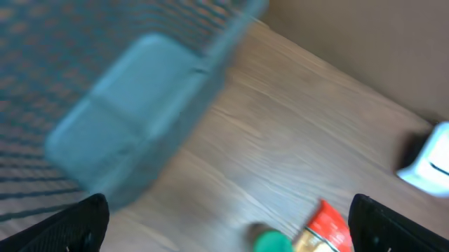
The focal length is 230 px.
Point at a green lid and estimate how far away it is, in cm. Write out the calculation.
Location: (273, 241)
Opposite edges: (255, 241), (290, 241)
Apparent size = 290 − 255 = 35 px
Physical size ≈ 5.6 cm
Distance = focal length × physical size / apparent size = 230 × 5.6 / 35 = 36.8 cm
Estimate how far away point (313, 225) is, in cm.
44.9
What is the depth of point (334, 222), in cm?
45.0
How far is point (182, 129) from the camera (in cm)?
40.8
